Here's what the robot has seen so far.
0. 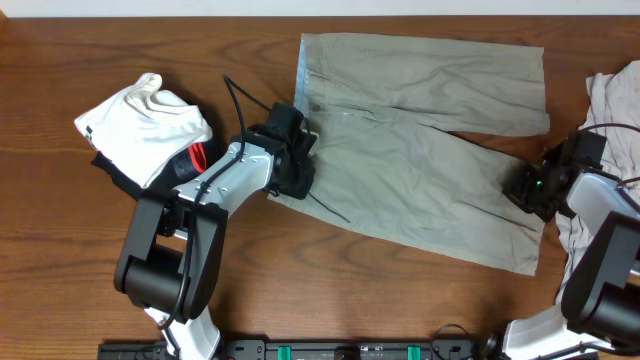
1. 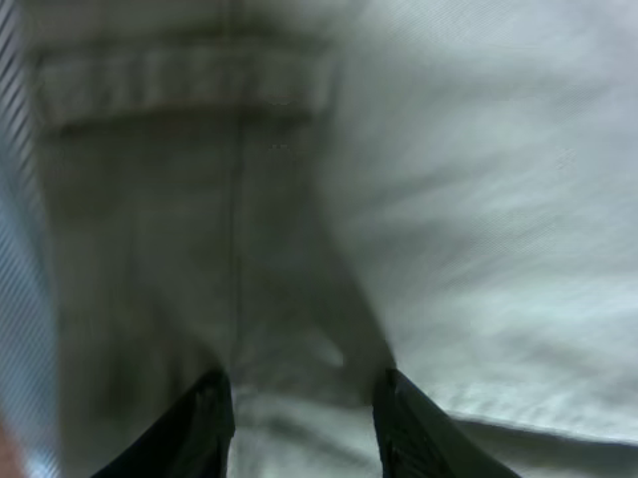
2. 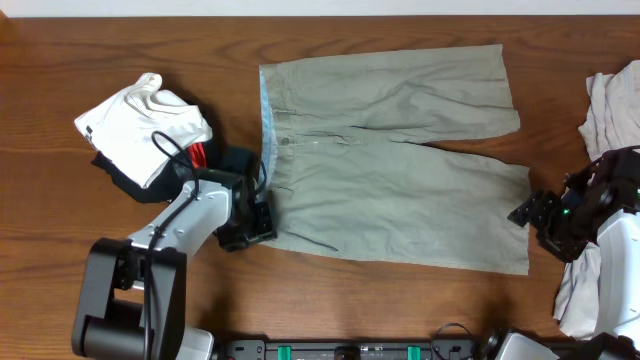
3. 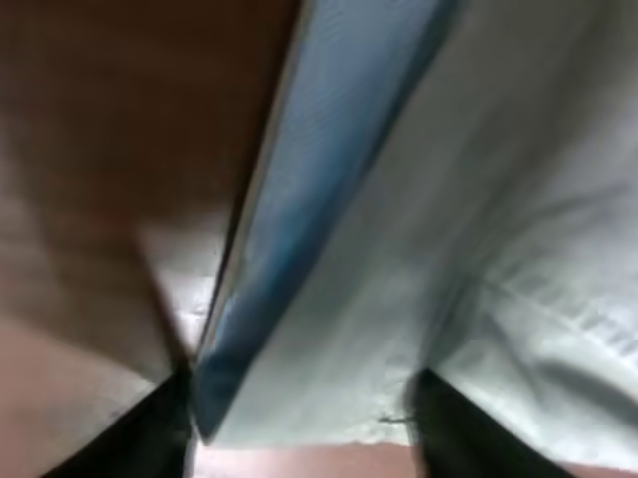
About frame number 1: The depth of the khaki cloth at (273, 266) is 9.5 cm.
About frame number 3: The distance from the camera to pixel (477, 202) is 7.8 cm.
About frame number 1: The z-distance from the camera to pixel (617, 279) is 11.6 cm.
